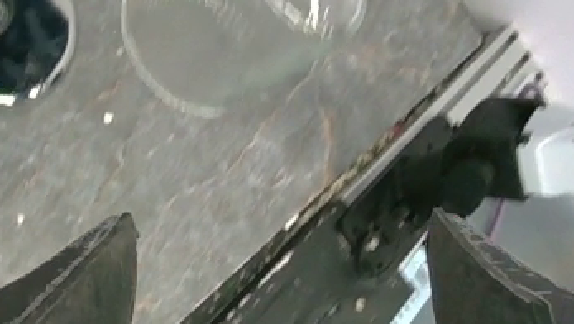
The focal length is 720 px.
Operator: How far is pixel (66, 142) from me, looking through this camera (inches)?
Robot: 19.6 in.
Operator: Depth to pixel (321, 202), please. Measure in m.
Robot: 0.629 m.
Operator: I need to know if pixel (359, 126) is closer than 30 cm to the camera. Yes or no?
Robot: No.
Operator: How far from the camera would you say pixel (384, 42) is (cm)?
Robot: 72.8 cm.
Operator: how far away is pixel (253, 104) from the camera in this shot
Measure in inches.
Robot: 23.9 in.
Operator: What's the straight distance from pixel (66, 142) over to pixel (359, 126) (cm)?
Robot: 28.4 cm.
